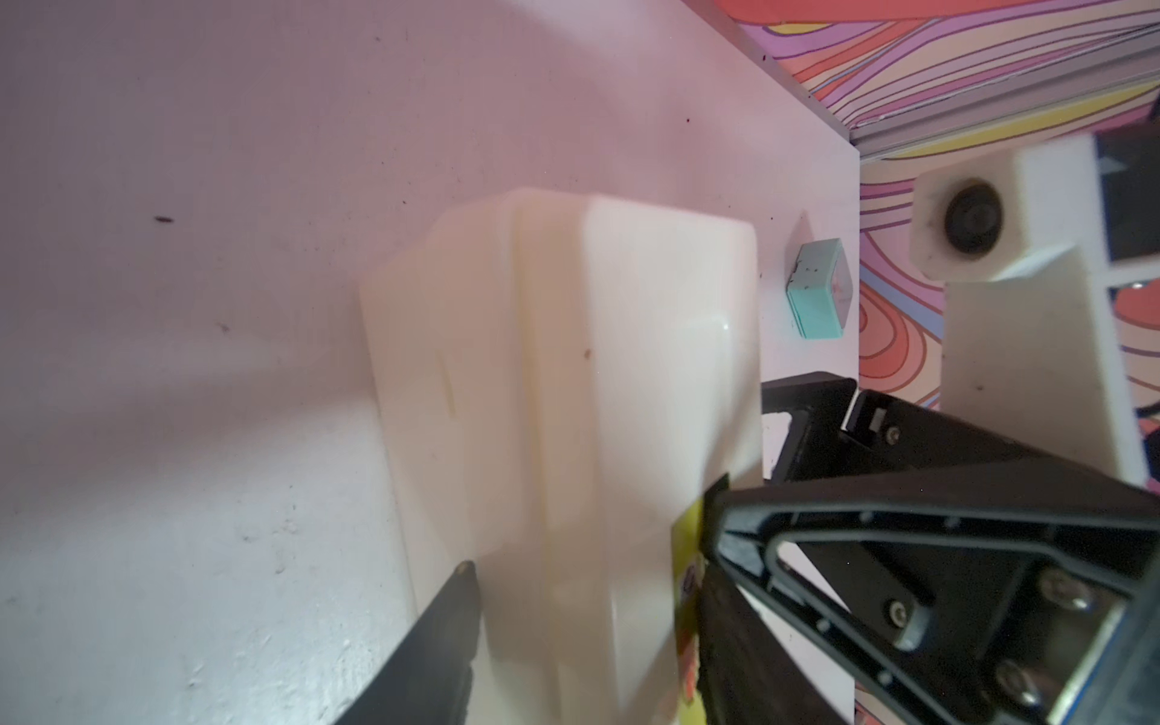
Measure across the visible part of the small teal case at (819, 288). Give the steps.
Actual size ~ 8.0 cm
Endpoints: (808, 243), (832, 339)
Size in the image = sqrt((832 - 808)**2 + (339 - 243)**2) = 99 px
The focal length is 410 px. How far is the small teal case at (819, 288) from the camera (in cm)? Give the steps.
Distance = focal length * actual size / size in the image = 410 * 8.0 / 99 = 33.1 cm
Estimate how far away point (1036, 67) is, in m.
0.387
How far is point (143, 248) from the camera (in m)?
0.095
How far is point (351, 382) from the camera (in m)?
0.125
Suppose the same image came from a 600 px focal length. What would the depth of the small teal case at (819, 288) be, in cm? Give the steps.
Distance = focal length * actual size / size in the image = 600 * 8.0 / 99 = 48.5 cm
